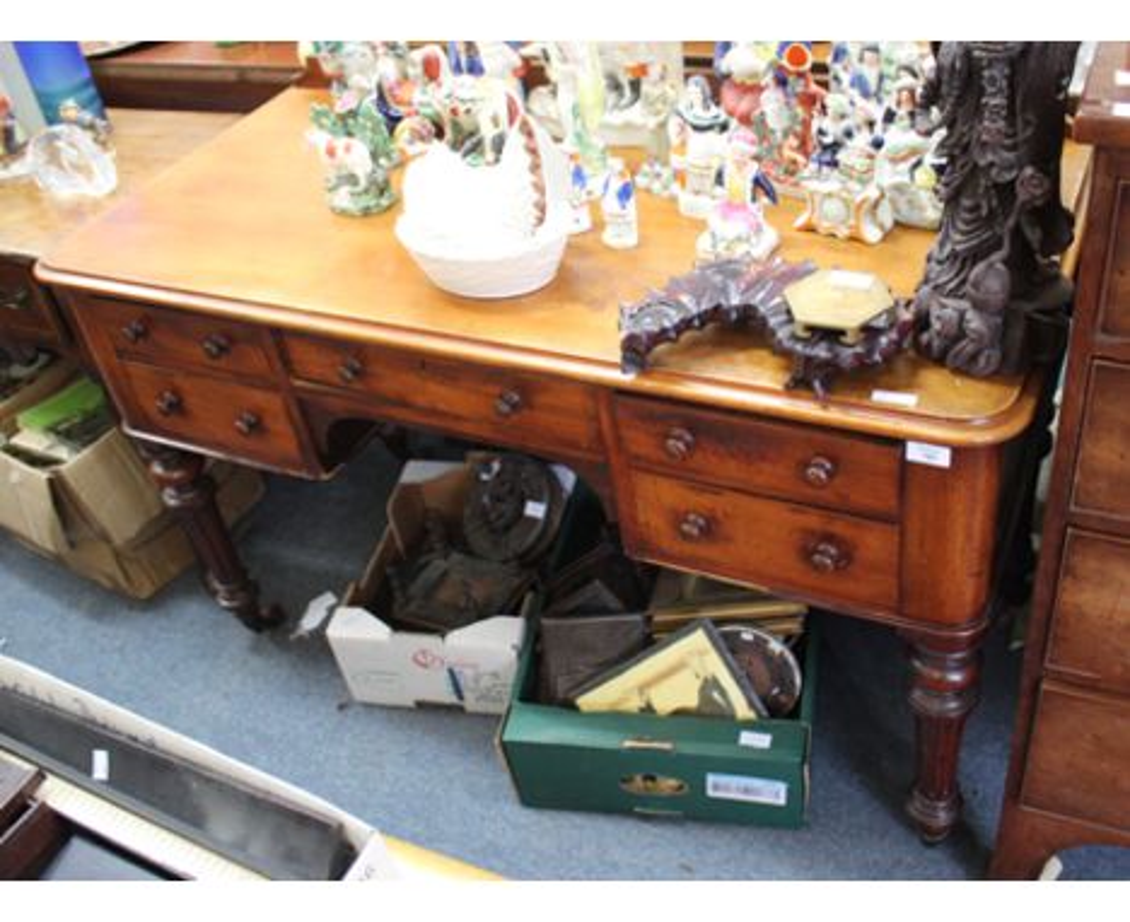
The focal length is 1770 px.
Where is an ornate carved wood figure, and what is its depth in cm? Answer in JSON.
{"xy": [995, 201], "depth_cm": 199.5}
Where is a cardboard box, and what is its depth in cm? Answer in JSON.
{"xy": [660, 759], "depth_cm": 256.7}
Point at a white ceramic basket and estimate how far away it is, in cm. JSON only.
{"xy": [491, 266], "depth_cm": 229.7}
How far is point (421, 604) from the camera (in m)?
2.956
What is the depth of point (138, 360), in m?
2.668
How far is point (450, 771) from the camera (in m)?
2.845
